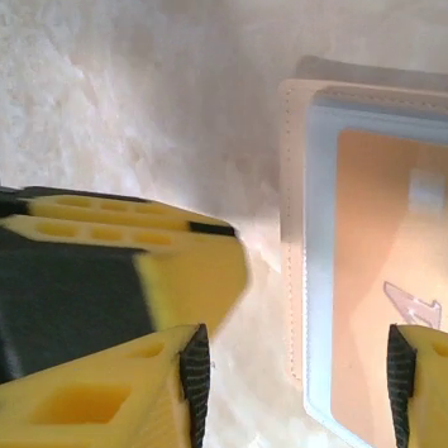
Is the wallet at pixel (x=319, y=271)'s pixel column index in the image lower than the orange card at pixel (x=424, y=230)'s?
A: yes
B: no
A
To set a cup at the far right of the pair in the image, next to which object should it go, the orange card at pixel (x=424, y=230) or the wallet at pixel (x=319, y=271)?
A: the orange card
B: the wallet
A
